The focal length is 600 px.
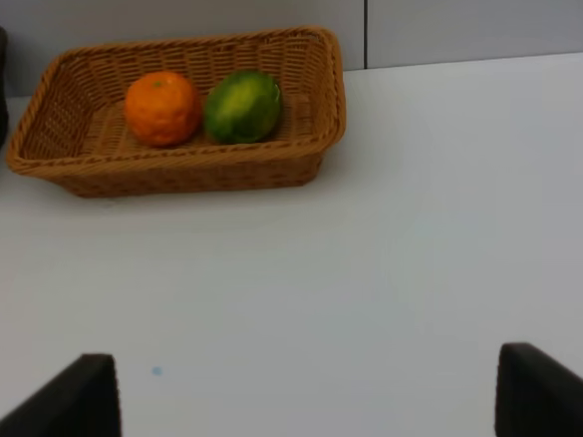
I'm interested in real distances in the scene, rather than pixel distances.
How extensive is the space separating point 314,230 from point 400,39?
0.835 feet

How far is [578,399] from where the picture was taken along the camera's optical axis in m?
0.093

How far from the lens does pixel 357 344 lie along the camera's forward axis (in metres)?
0.426

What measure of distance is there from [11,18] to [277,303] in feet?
1.370

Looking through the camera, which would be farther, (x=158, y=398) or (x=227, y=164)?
(x=227, y=164)

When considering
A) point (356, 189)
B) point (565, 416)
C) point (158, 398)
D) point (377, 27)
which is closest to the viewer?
point (565, 416)

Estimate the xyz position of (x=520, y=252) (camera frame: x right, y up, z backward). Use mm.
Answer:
(177, -27, -469)

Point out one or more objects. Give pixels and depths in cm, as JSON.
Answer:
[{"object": "tangerine", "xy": [162, 108], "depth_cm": 54.0}]

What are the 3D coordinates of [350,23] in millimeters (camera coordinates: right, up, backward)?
(60, 200, -624)

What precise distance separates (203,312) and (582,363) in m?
0.266

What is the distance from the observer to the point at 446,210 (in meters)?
0.508

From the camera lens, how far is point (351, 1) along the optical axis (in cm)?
60.6

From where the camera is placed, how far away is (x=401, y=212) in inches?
20.14

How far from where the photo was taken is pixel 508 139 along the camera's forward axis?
562 mm

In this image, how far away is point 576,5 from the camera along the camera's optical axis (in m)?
0.609

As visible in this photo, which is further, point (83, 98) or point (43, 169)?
point (83, 98)

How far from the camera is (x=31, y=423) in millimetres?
90

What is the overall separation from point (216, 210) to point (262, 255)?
2.82 inches
